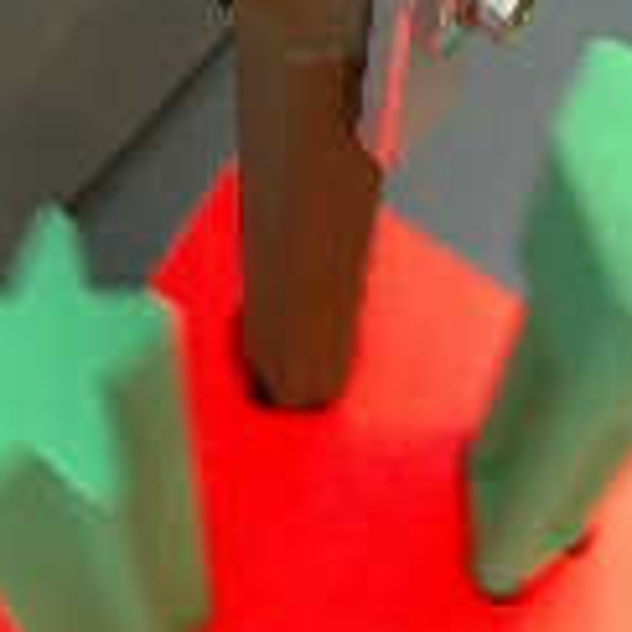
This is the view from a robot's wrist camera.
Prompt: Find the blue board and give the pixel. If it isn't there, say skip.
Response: skip

